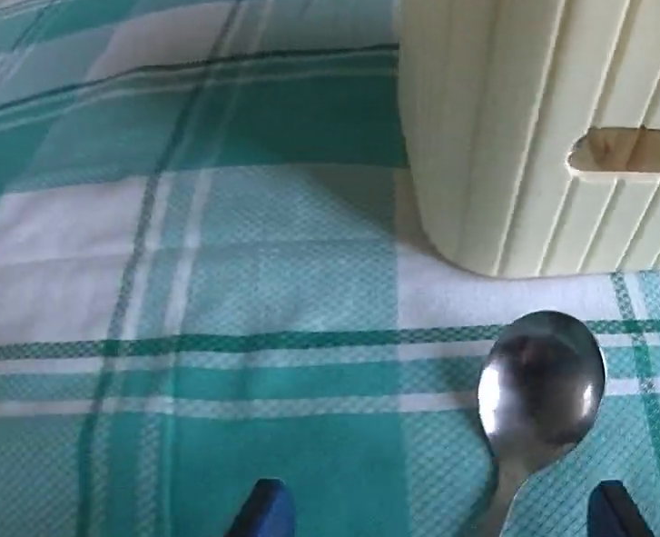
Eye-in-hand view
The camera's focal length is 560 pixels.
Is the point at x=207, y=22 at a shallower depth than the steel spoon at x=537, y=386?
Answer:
No
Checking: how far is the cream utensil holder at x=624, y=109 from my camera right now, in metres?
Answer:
I'd estimate 0.124 metres.
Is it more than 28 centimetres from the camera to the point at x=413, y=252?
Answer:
No
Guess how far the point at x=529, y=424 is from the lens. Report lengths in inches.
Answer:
Looks like 5.6 inches.
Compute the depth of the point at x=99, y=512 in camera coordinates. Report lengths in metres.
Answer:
I'd say 0.145 metres.
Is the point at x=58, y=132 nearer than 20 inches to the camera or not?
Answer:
Yes
